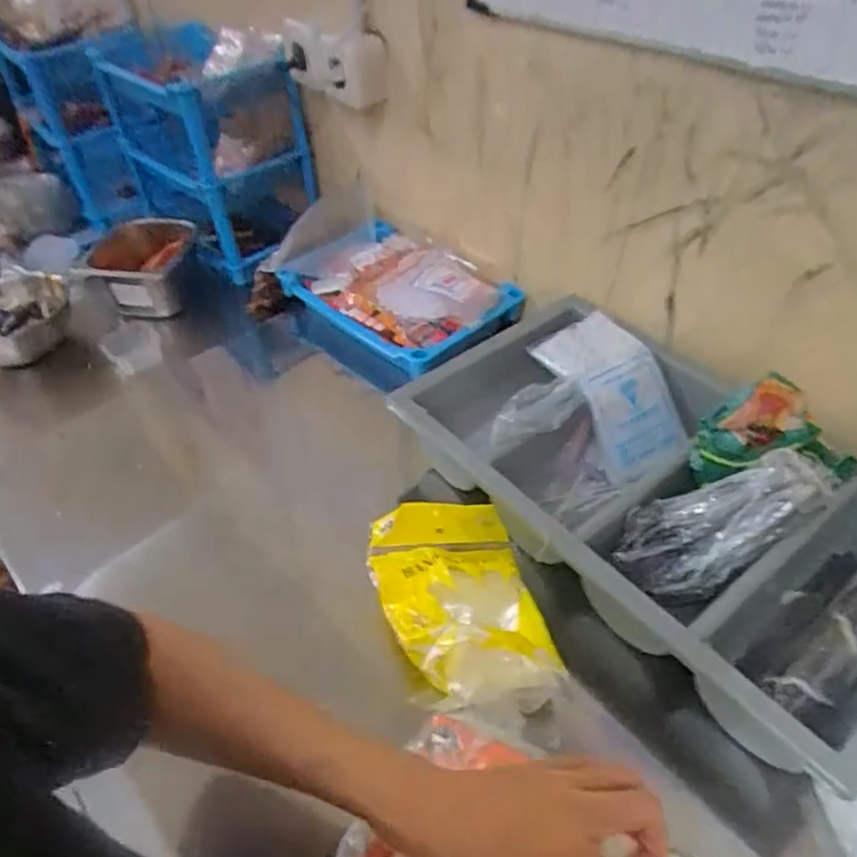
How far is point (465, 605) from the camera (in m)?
0.556
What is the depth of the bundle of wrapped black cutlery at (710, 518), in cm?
58.4
